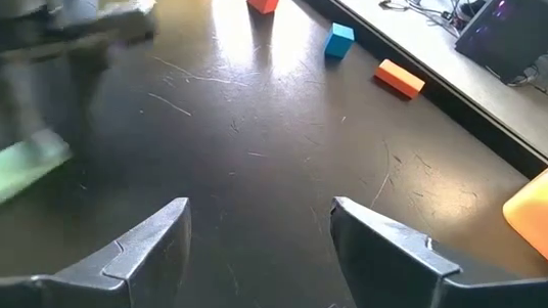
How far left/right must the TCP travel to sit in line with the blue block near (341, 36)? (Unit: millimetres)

right: 135 millimetres

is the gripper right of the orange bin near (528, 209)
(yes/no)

no

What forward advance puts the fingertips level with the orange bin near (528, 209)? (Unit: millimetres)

about 184 millimetres

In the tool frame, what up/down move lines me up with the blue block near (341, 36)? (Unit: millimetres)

up: 48 millimetres

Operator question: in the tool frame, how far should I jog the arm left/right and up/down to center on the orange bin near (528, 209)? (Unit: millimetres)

right: 274 millimetres, down: 105 millimetres

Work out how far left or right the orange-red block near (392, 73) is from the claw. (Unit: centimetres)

right: 20.2 centimetres

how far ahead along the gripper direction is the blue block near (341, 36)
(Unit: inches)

about 14.8 inches

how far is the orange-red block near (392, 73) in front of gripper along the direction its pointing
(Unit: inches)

about 14.1 inches

